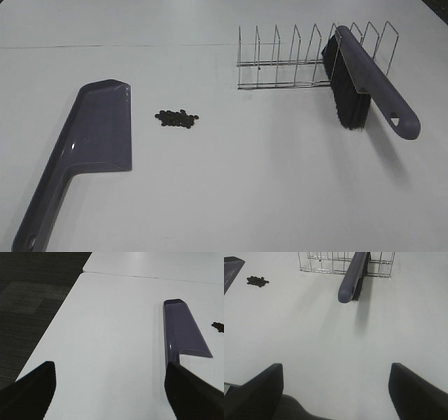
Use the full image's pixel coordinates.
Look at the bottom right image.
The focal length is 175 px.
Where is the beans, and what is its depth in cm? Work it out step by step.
Pixel: (257, 280)
Edges: (248, 281), (269, 282)
Apparent size = √((269 - 248)² + (282 - 281)²) = 21 px
True size ≈ 6.7 cm
Depth = focal length · true size / apparent size = 175 · 6.7 / 21 = 55.8 cm
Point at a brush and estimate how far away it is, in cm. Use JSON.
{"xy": [353, 276], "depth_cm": 35.1}
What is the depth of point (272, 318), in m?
0.454
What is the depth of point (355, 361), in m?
0.372
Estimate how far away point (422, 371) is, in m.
0.355
